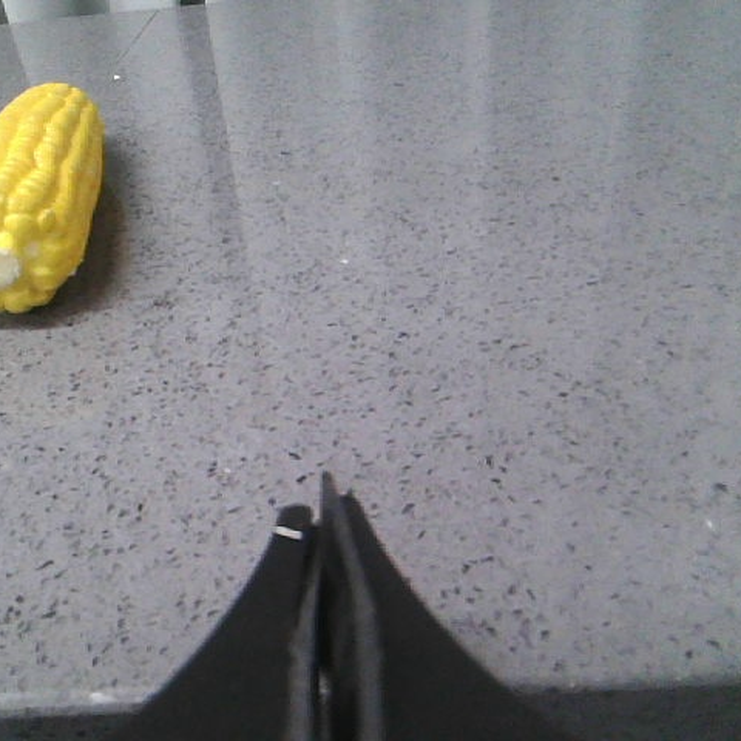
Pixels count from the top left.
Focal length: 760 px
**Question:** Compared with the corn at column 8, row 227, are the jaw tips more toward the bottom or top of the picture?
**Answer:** bottom

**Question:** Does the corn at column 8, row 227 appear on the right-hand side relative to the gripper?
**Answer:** no

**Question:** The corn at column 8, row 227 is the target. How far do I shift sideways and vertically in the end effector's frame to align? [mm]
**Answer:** 98 to the left, then 23 up

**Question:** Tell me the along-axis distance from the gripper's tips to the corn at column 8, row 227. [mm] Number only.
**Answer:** 139

